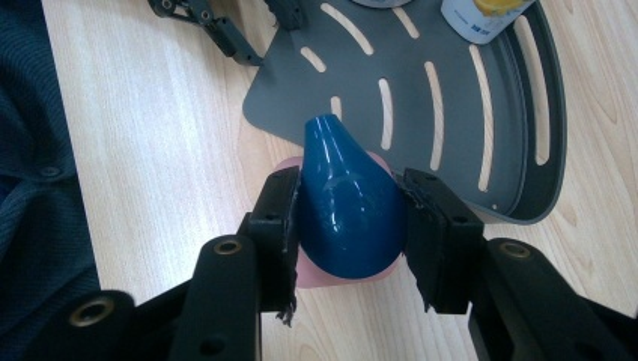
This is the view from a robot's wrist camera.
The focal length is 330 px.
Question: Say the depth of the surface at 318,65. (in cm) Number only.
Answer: 25.2

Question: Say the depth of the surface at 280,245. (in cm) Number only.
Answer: 7.5

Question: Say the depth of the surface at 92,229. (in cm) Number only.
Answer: 23.0

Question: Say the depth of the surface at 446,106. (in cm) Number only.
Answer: 25.4

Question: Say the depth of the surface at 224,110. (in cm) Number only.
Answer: 24.5

